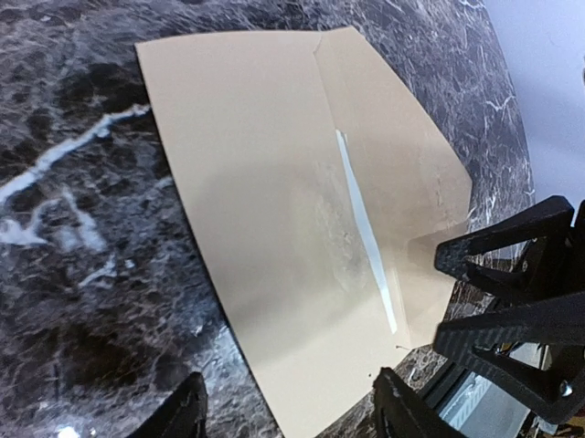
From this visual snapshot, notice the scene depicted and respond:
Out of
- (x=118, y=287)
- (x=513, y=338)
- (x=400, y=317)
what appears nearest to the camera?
(x=513, y=338)

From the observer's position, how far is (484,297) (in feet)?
0.934

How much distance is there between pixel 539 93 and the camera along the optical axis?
42.1cm

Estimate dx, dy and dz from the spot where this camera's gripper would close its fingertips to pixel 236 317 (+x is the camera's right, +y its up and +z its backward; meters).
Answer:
(-0.023, 0.012, -0.038)

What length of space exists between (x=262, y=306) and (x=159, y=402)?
6.5cm

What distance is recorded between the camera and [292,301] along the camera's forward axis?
146mm

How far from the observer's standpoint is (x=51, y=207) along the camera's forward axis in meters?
0.093

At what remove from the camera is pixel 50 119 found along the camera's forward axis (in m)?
0.092

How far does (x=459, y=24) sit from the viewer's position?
294mm

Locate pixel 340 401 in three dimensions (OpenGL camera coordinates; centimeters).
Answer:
(3.3, -10.8, -16.4)

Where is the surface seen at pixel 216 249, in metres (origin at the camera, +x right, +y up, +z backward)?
(-0.028, -0.012, -0.127)

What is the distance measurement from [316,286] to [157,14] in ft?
0.499

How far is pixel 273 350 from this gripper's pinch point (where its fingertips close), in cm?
4.9

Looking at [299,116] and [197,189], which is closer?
[197,189]

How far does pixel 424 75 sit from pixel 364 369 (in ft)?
0.757

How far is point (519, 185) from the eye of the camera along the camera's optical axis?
0.376 meters

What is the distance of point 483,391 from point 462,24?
1.532 ft

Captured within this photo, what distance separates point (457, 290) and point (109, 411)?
26.9 centimetres

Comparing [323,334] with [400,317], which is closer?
[323,334]

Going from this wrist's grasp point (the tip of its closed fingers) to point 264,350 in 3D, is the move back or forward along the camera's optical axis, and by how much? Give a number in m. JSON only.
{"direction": "forward", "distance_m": 0.045}

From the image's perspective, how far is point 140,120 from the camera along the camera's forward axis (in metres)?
0.112

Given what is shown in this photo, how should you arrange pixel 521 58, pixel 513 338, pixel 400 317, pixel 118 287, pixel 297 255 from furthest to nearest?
1. pixel 521 58
2. pixel 400 317
3. pixel 297 255
4. pixel 118 287
5. pixel 513 338

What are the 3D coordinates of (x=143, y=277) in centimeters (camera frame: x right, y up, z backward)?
(-5.5, -2.2, -11.2)

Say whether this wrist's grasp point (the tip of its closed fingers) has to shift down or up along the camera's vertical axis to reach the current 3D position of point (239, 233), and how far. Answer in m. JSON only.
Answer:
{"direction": "up", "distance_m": 0.049}

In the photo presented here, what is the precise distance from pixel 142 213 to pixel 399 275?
153 millimetres

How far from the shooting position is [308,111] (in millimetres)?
154

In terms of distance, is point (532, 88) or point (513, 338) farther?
point (532, 88)
